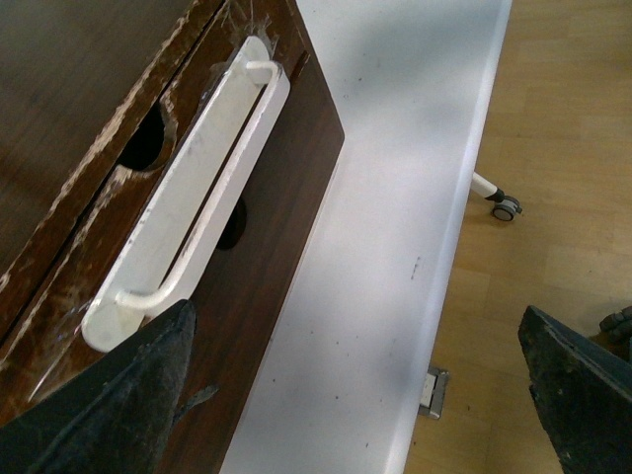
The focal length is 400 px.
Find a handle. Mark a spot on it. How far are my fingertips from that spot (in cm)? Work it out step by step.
Where the fingertips would meet: pixel (350, 325), depth ≈ 10.2 cm
Handle: pixel (136, 290), depth ≈ 18.4 cm
Ahead = object depth − fingertip depth = 18.4 − 10.2 = 8.2 cm
Right of the fingertips ≈ -9.3 cm
Down from the fingertips ≈ 0.1 cm
Total distance = √(ahead² + right² + down²) = √(8.2² + (-9.3)² + 0.1²) = 12.4 cm
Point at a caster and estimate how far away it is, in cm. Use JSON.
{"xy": [506, 209], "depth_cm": 104.3}
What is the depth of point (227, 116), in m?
0.230
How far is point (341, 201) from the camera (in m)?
0.372
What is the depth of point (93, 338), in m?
0.173
